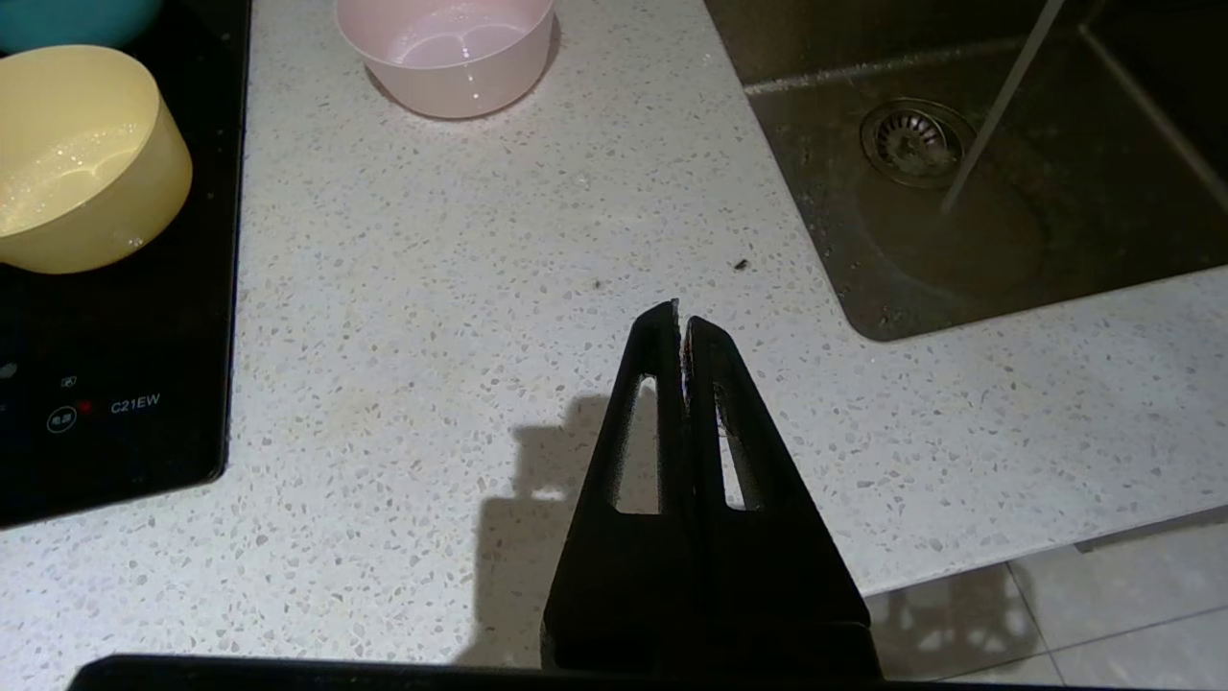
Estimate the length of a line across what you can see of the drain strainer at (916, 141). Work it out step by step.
Actual span ≈ 10.1 cm
Opposite edges: (865, 118), (959, 161)
Span in the image = √((959 - 865)² + (161 - 118)²) = 103 px
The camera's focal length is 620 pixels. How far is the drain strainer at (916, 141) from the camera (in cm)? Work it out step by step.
Depth = focal length × actual span / span in the image = 620 × 10.1 / 103 = 60.8 cm
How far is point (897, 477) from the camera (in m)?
0.26
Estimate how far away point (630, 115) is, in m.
0.35
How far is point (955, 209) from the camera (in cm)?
57.9
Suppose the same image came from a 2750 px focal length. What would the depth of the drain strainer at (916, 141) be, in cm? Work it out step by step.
Depth = focal length × actual span / span in the image = 2750 × 10.1 / 103 = 269.7 cm
